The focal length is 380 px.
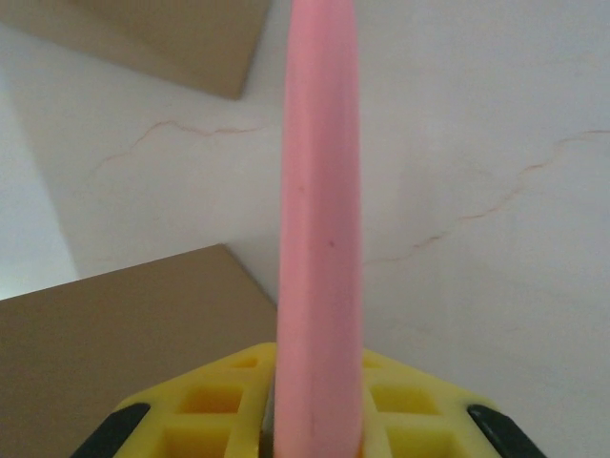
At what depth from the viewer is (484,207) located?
7.44 inches

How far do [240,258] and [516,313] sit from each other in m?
0.156

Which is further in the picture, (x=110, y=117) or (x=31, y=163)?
(x=31, y=163)

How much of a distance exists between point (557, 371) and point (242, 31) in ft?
0.772

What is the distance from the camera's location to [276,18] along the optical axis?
0.213m

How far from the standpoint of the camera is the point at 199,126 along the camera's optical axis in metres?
0.235

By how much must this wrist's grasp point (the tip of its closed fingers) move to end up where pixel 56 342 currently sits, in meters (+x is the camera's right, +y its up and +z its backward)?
(-0.086, -0.005, -0.033)

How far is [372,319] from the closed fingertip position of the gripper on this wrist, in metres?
0.126

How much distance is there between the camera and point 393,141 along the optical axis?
200mm

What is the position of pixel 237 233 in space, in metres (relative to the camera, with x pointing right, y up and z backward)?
(-0.041, -0.003, -0.233)

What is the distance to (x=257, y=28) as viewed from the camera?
20.5 cm

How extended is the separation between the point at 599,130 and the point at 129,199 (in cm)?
27.2

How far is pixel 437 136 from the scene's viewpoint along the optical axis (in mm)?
193

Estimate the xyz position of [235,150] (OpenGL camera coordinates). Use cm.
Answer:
(-4.1, 4.8, -22.9)

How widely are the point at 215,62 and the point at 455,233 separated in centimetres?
14.9

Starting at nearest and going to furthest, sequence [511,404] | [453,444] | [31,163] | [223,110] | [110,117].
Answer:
[453,444] → [511,404] → [223,110] → [110,117] → [31,163]

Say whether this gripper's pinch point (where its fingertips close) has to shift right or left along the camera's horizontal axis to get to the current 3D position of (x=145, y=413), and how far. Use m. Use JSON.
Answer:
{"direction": "left", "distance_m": 0.028}

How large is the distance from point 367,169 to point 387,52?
6.2 cm

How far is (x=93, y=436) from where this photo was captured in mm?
57

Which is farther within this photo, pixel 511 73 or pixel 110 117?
pixel 110 117

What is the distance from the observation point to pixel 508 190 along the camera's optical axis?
0.185 metres

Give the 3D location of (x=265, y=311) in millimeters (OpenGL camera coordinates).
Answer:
(-21, -47, -214)

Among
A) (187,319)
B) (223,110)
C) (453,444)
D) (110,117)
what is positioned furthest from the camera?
(110,117)

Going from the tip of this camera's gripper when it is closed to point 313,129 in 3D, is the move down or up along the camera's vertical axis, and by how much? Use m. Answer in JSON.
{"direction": "up", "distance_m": 0.049}

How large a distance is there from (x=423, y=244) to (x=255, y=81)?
0.134m

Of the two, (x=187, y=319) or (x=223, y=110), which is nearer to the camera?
(x=187, y=319)

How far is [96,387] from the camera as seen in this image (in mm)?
124
